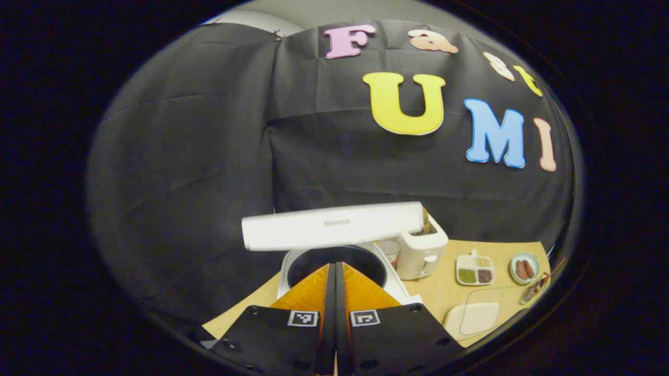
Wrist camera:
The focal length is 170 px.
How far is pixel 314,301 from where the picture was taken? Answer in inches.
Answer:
About 3 inches
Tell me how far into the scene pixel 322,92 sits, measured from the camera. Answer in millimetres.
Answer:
About 707 millimetres
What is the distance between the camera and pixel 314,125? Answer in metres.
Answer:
About 0.78 metres
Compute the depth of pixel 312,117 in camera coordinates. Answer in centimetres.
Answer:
About 77 centimetres
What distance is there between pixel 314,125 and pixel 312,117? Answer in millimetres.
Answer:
About 51 millimetres
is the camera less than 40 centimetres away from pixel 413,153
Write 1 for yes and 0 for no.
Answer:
0
